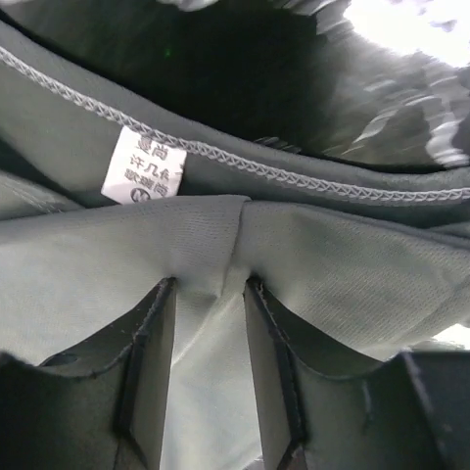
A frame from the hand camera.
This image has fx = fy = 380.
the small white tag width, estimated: 2.3cm
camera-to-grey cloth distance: 12.4cm
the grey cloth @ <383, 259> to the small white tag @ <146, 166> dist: 8.2cm
